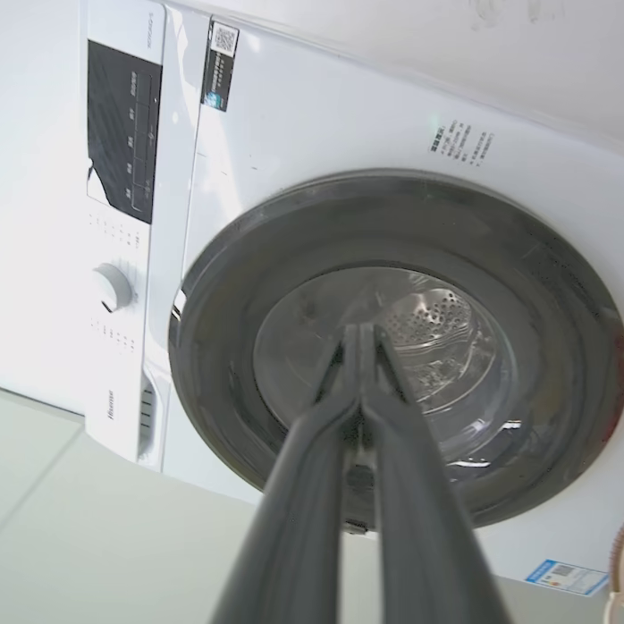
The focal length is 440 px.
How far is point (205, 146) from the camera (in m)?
0.41
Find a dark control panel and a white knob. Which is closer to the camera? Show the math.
Dark control panel: pixel (123, 130), depth: about 42.0 cm
White knob: pixel (112, 287), depth: about 49.6 cm
Depths: 42.0 < 49.6
Closer to the camera: dark control panel
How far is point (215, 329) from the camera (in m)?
0.48
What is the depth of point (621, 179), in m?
0.38
